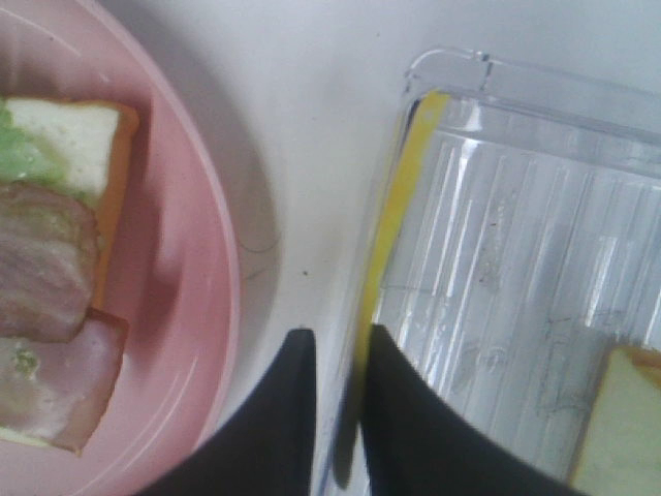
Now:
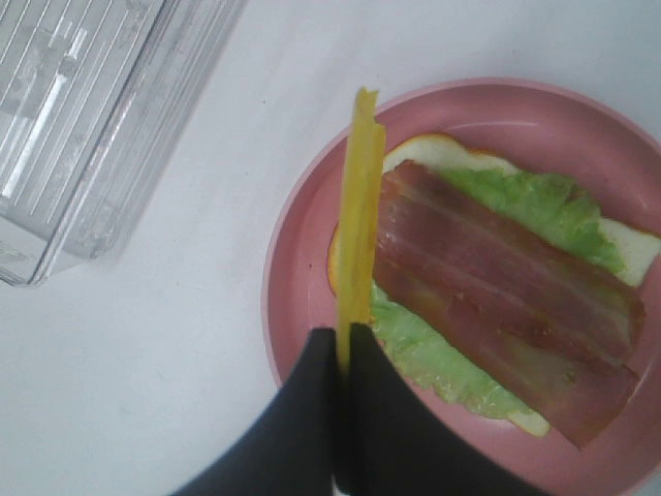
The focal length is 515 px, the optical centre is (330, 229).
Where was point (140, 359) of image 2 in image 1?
out of view
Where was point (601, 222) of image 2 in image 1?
[13, 108]
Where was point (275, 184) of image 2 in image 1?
out of view
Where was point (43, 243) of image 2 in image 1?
out of view
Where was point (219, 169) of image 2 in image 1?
out of view
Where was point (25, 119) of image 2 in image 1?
out of view
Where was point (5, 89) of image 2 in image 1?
out of view
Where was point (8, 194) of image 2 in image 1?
out of view
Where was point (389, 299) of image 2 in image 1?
out of view
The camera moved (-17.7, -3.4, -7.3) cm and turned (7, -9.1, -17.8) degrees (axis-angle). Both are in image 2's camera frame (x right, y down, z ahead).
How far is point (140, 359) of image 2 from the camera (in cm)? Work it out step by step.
In image 1: out of view, so can't triangulate
Depth by eye ≈ 28.8 cm
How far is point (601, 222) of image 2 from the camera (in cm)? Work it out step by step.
In image 1: (13, 108)
Lens distortion: small
With the camera's turn undone = (13, 108) rotated by (-7, 9.1, 17.8) degrees = (159, 109)
Disparity in x = 159 − 601 = -442 px
Pixels from centre = 159 − 330 = -171 px
Depth = (focal length × move right − pixels from centre × move ahead) ÷ disparity = (515 × (-17.7) − (-171) × (-7.3)) ÷ (-442) = (-9115.5 − 1248.3) ÷ (-442) = -10363.8 ÷ (-442) = 23.4 cm
